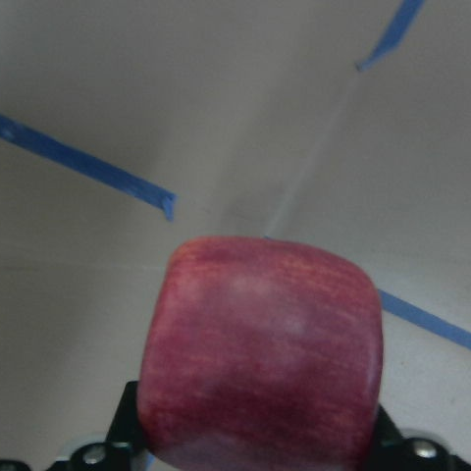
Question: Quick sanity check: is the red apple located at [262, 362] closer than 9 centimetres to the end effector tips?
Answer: Yes

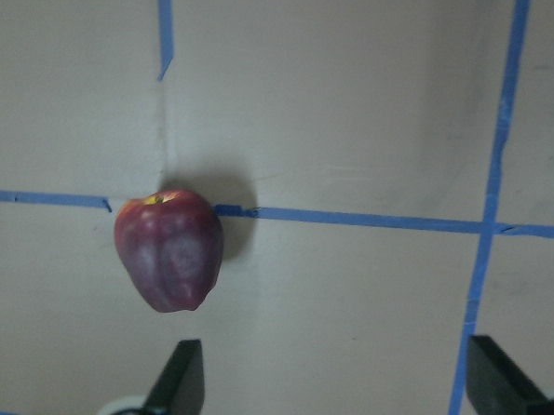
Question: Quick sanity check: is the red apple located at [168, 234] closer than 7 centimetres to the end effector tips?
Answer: No

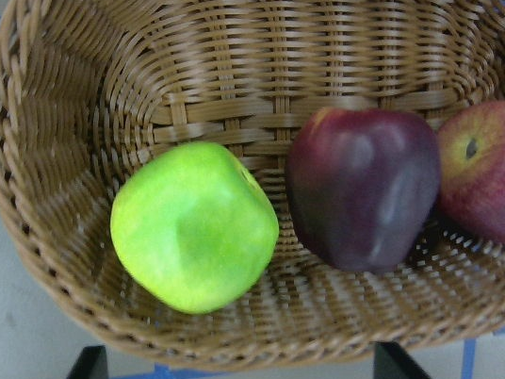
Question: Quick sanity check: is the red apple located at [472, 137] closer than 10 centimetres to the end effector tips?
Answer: No

